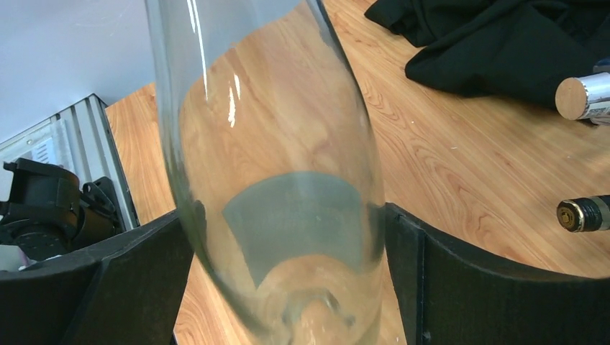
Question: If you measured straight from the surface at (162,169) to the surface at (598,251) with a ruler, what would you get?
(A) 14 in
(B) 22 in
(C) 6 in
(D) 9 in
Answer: (B) 22 in

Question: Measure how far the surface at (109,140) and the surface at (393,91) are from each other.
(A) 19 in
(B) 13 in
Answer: (A) 19 in

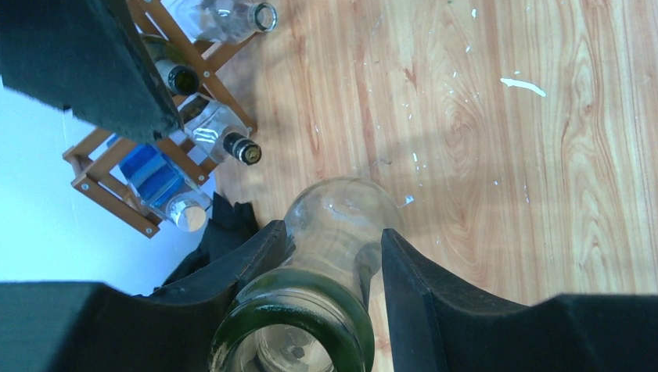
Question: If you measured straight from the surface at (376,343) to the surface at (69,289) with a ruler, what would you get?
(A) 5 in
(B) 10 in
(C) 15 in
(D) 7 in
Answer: (C) 15 in

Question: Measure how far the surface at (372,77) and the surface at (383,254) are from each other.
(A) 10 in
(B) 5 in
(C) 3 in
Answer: (A) 10 in

